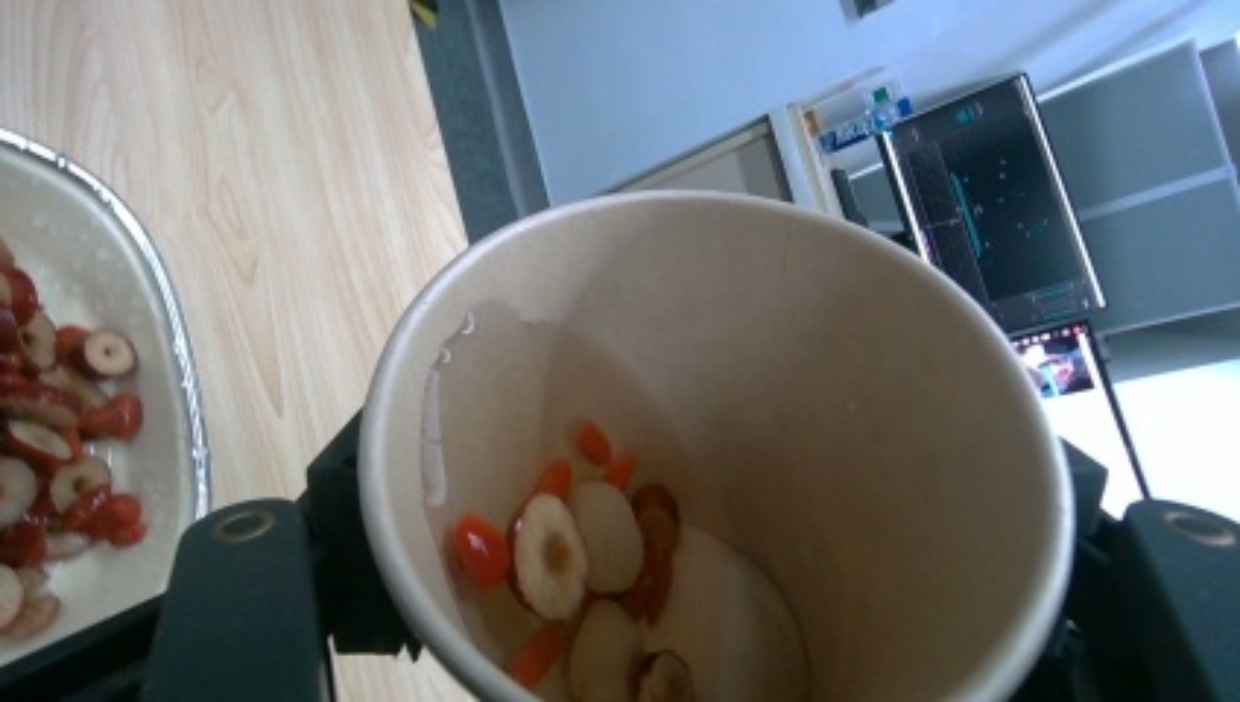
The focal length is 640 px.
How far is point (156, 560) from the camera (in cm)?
16.3
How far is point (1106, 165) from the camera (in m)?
1.70
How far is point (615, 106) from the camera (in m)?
1.57
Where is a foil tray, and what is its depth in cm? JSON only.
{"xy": [165, 340], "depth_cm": 17.6}
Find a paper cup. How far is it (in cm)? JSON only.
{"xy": [834, 337], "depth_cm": 10.0}
